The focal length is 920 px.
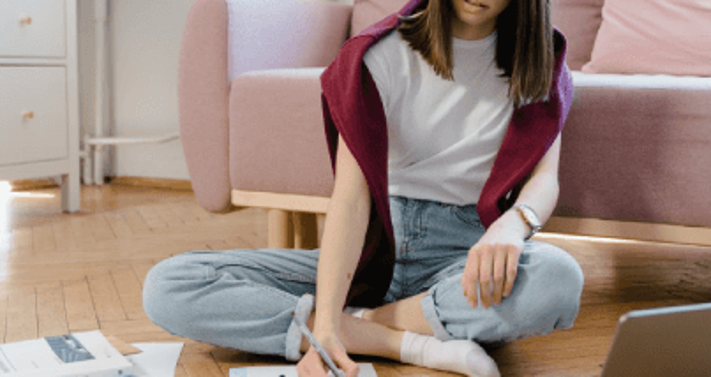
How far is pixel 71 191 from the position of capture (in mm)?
2623

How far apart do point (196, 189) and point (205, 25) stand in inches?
12.6

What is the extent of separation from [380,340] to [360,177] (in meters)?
0.22

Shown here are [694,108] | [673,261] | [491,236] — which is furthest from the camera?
[673,261]

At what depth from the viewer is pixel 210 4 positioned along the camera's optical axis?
5.66 ft

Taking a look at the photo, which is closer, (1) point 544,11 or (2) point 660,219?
(1) point 544,11

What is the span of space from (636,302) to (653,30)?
58 centimetres

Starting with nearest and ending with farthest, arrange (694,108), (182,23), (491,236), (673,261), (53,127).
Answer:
1. (491,236)
2. (694,108)
3. (673,261)
4. (53,127)
5. (182,23)

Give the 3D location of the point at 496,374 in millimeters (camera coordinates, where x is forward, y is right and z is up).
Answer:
(1163, 180, -237)

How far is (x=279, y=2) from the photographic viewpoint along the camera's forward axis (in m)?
1.90

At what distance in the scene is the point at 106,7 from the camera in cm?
316

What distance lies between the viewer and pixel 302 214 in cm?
190

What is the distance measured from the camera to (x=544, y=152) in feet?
4.12

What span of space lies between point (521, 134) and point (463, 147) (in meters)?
0.08

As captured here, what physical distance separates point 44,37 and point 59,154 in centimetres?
32

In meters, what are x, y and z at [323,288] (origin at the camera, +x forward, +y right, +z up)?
(1.19, -0.04, -0.13)

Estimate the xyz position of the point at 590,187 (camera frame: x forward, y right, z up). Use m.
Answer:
(1.51, 0.39, 0.00)

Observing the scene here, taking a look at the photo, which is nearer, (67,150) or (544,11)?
(544,11)

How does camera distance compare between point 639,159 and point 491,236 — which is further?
point 639,159

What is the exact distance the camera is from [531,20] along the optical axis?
1.23 m

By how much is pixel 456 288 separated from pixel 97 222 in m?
1.49

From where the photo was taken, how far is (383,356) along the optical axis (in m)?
1.27

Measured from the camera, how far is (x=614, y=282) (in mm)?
1797
